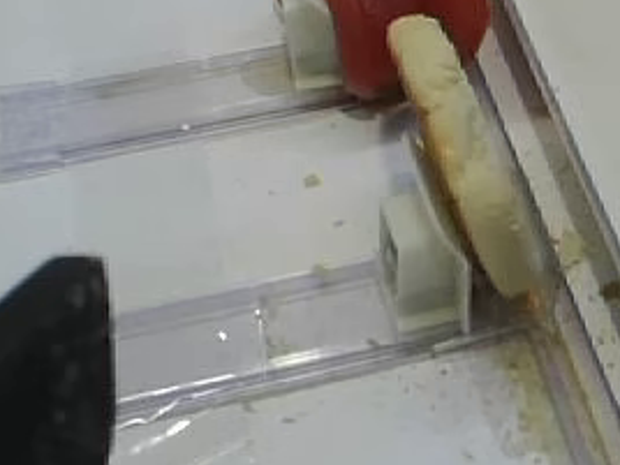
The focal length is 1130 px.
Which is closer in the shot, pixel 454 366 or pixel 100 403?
pixel 100 403

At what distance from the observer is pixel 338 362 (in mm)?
342

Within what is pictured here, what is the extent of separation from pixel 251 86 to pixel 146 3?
64 millimetres

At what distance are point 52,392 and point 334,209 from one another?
0.900 feet

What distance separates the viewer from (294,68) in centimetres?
39.5

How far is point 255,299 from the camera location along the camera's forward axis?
35.7 cm

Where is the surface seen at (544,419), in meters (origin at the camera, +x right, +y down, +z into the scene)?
(0.066, 0.052, 0.327)

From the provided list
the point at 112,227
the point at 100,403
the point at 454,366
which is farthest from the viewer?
the point at 112,227

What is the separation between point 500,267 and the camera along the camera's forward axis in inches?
11.47

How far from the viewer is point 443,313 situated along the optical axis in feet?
1.11

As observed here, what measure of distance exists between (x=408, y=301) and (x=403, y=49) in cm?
7.5

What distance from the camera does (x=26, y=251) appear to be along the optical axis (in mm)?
375

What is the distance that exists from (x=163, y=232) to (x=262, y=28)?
0.10 meters

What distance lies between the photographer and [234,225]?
375mm

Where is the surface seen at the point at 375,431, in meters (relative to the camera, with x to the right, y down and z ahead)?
(0.019, 0.055, 0.330)

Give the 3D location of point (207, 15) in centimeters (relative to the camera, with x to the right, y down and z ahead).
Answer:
(-4.0, -8.4, 43.4)

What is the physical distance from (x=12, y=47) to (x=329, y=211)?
0.478ft

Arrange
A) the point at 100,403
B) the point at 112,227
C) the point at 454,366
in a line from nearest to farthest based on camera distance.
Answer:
the point at 100,403, the point at 454,366, the point at 112,227

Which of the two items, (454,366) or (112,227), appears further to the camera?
(112,227)

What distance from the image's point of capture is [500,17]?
416 millimetres

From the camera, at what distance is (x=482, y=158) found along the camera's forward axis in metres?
0.28

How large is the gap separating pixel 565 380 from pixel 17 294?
24.9cm
